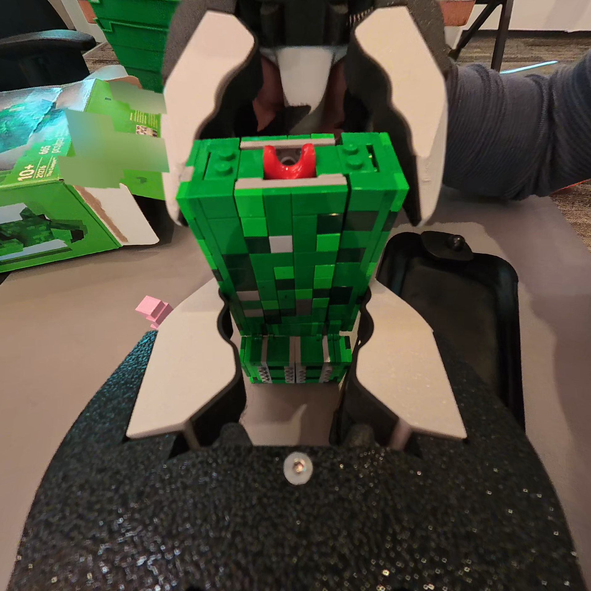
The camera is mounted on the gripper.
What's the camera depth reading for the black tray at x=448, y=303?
Approximately 20 cm.
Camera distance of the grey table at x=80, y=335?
The grey table at x=80, y=335 sits about 20 cm away.
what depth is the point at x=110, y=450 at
It's about 6 cm away.
